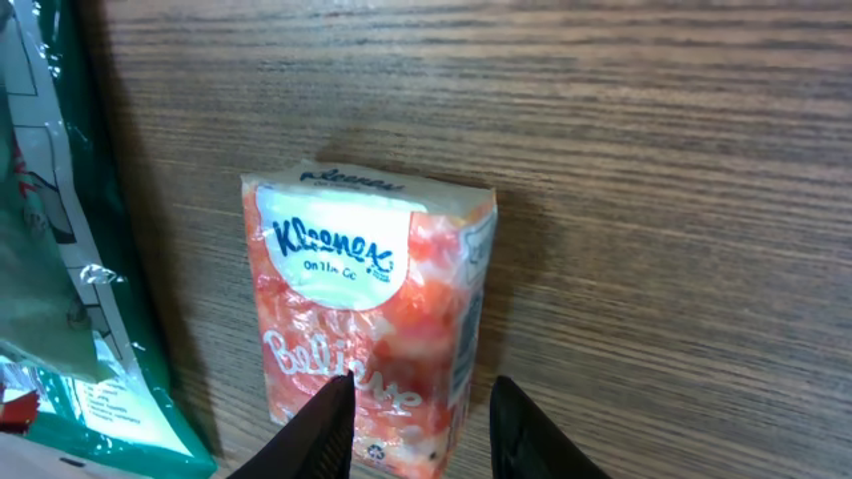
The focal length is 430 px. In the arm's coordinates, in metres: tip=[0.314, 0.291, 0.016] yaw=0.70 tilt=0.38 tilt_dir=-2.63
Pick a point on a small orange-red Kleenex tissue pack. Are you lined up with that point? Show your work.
Small orange-red Kleenex tissue pack: at (366, 319)
Spot straight below the gripper: (423, 391)
Error right in the image ≈ -0.013 m
Error up in the image ≈ 0.015 m
Image right, in the arm's axes = (cos(yaw), sin(yaw)) = (cos(0.70), sin(0.70)) = (0.765, 0.644)
Image up, in the arm's axes = (-sin(yaw), cos(yaw)) = (-0.644, 0.765)
Move = error right × image right + error up × image up = -0.013 × (0.765, 0.644) + 0.015 × (-0.644, 0.765) = (-0.020, 0.003) m
Target = tip + move = (0.314, 0.291) + (-0.020, 0.003) = (0.294, 0.294) m
Distance to move = √((-0.020)² + 0.003²) = 0.02022 m
Lined up (within 0.02 m)? 0.02022 ≥ 0.02, so no
